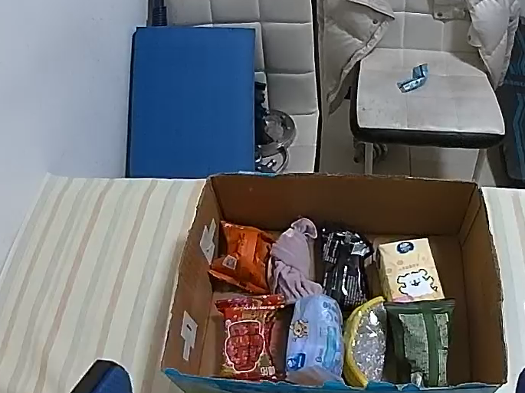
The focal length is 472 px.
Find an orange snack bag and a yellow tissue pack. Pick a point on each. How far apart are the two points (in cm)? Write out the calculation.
Orange snack bag: pixel (240, 256), depth ≈ 56.5 cm
Yellow tissue pack: pixel (411, 271), depth ≈ 54.7 cm
Difference across the image ≈ 20.5 cm
Depth difference = 56.5 - 54.7 = 1.8 cm
Total distance = sqrt(difference across the image^2 + depth difference^2) = sqrt(20.5^2 + 1.8^2) = 20.6 cm
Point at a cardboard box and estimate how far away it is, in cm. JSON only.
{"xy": [484, 266], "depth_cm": 51.5}
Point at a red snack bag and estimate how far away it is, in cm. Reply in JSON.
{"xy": [250, 336], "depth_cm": 51.5}
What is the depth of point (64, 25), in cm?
70.2
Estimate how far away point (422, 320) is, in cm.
50.0
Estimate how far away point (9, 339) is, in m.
0.551
